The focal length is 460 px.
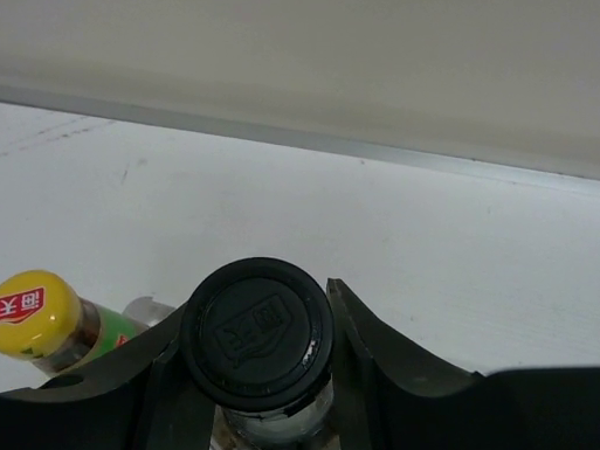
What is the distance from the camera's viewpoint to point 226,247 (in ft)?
1.290

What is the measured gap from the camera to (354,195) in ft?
1.347

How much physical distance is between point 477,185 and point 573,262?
0.321ft

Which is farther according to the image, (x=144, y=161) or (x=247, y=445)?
(x=144, y=161)

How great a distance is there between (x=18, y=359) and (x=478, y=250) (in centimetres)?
32.5

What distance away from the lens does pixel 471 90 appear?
0.374 m

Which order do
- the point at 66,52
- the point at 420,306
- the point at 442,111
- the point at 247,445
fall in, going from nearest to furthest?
1. the point at 247,445
2. the point at 420,306
3. the point at 442,111
4. the point at 66,52

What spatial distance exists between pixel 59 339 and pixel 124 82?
0.384 metres

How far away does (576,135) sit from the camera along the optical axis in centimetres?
38.3

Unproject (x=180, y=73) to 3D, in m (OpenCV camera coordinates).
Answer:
(-0.117, -0.149, 0.448)

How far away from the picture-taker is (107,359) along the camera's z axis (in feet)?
0.278

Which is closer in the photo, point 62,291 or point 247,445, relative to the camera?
point 247,445

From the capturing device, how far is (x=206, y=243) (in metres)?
0.397

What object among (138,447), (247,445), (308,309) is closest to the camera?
(138,447)

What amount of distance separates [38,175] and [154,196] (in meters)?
0.133

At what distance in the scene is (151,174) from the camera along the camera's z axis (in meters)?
0.443

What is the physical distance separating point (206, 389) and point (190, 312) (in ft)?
0.057

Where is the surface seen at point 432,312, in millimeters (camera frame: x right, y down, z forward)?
(100, 67, 349)

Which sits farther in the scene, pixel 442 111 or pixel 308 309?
pixel 442 111

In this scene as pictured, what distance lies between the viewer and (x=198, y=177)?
1.431 feet

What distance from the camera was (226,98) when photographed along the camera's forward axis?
0.464 m

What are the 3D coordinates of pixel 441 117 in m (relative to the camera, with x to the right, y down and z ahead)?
(0.124, -0.095, 0.408)

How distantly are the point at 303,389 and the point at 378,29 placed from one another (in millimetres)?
318
